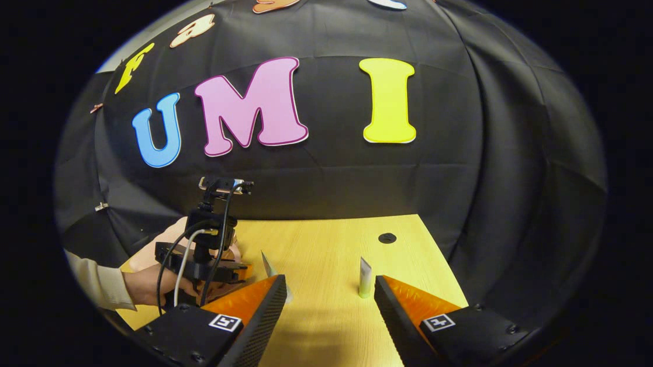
**Question:** What's the as-the-crow-flies distance from the point at (192, 152) to the thin tube at (365, 278) (mm)? Just the number.
**Answer:** 673

**Question:** depth of the thin tube at (365, 278)
[mm] Just the number.
**Answer:** 294

**Question:** For this image, determine the depth of the point at (403, 330). [mm] Just the number.
**Answer:** 61

**Question:** please estimate depth for the point at (463, 134)
[mm] Just the number.
**Answer:** 485

**Question:** what is distance of the point at (192, 152) to the camera
[mm] Just the number.
**Answer:** 529

